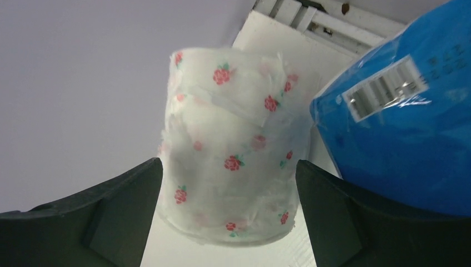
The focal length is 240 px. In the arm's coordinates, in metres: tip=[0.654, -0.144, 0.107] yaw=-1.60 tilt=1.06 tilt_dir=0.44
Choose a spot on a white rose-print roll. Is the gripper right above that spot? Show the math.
White rose-print roll: pixel (233, 150)
Where the gripper would land: (228, 162)
Error right in the image ≈ 0.011 m
Error up in the image ≈ 0.008 m
Image right, in the arm's axes = (cos(yaw), sin(yaw)) = (cos(-1.60), sin(-1.60)) = (-0.029, -1.000)
Image up, in the arm's axes = (-sin(yaw), cos(yaw)) = (1.000, -0.029)
Move = error right * image right + error up * image up = 0.011 * (-0.029, -1.000) + 0.008 * (1.000, -0.029) = (0.008, -0.011) m
New position = tip + move = (0.654, -0.144) + (0.008, -0.011) = (0.662, -0.155) m
Distance to move = sqrt(0.008^2 + (-0.011)^2) = 0.014 m
Lined up (within 0.02 m)? 0.014 < 0.02, so yes
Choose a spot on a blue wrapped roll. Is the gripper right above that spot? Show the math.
Blue wrapped roll: pixel (400, 128)
Where the gripper would land: (228, 162)
Error right in the image ≈ 0.089 m
Error up in the image ≈ 0.019 m
Image right, in the arm's axes = (cos(yaw), sin(yaw)) = (cos(-1.60), sin(-1.60)) = (-0.029, -1.000)
Image up, in the arm's axes = (-sin(yaw), cos(yaw)) = (1.000, -0.029)
Move = error right * image right + error up * image up = 0.089 * (-0.029, -1.000) + 0.019 * (1.000, -0.029) = (0.016, -0.090) m
New position = tip + move = (0.654, -0.144) + (0.016, -0.090) = (0.670, -0.234) m
Distance to move = sqrt(0.016^2 + (-0.090)^2) = 0.091 m
Lined up (within 0.02 m)? 0.091 >= 0.02, so no
